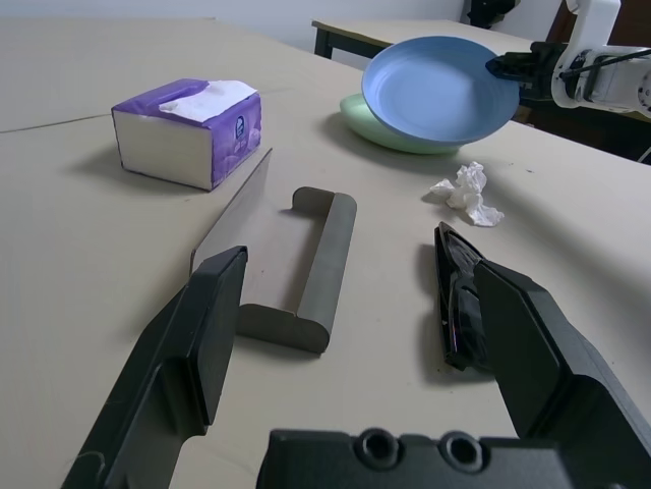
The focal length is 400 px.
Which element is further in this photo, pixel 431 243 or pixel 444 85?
pixel 444 85

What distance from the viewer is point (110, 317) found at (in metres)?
0.246

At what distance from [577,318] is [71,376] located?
35.2 cm

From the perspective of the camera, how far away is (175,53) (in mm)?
740

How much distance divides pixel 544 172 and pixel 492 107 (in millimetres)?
128

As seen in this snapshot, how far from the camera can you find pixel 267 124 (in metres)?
0.539

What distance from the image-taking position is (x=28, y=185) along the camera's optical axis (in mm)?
343

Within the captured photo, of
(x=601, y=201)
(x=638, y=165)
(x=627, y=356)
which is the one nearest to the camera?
(x=627, y=356)

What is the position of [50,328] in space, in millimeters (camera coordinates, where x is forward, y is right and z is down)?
(234, -162, 48)

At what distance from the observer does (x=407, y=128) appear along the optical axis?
1.688 feet

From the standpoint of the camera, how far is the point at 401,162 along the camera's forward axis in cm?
50.4

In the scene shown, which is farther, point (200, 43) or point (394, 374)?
point (200, 43)

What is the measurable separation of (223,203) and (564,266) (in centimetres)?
32.4

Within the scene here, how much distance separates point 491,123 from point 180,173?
0.369 meters

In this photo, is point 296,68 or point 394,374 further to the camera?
point 296,68

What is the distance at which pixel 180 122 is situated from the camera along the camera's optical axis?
1.130 feet

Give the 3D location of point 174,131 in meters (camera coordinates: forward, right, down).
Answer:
(0.350, -0.132, -0.101)

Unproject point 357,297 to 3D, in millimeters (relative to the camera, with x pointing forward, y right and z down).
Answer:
(296, 24, 38)

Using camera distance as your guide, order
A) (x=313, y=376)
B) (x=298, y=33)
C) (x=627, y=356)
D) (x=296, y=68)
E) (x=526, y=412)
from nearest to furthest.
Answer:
(x=526, y=412) → (x=313, y=376) → (x=627, y=356) → (x=296, y=68) → (x=298, y=33)

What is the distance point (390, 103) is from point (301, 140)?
0.131 m

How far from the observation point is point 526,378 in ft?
0.302

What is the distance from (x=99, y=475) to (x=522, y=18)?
3.265 m

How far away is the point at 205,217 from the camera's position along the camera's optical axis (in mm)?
345
